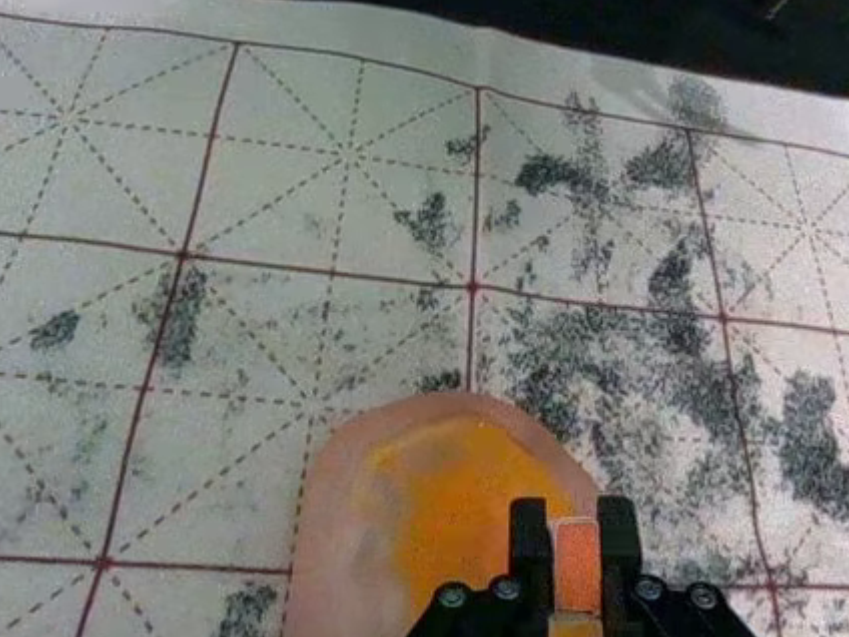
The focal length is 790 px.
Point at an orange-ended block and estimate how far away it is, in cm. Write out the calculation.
Pixel: (575, 537)
Edge pixels: (576, 519), (576, 611)
Size in the image = 611 - 519 = 92 px
Physical size ≈ 1.7 cm
Distance from the camera = focal length · physical size / size in the image = 790 · 1.7 / 92 = 14.6 cm
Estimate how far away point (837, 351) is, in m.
0.31
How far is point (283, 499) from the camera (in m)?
0.23
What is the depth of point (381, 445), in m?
0.23
